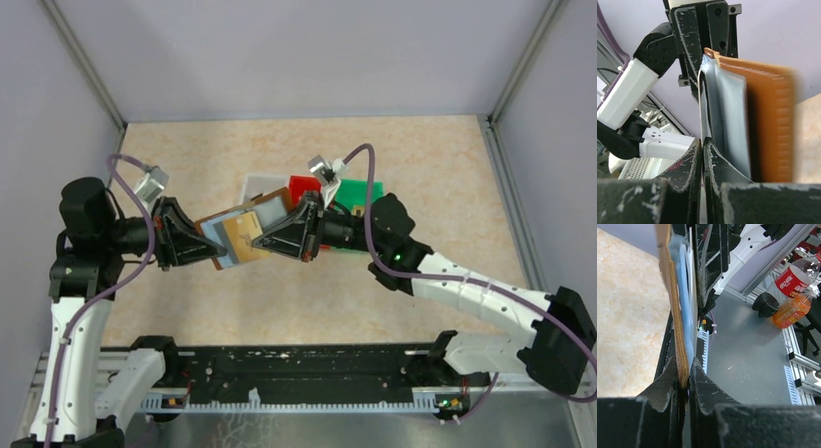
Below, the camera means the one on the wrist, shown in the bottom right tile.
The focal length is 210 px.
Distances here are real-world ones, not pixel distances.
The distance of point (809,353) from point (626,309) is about 2.603 m.
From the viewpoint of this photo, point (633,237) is 0.768 m away.
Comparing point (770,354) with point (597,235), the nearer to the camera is point (597,235).
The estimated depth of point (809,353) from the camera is 2.713 m.
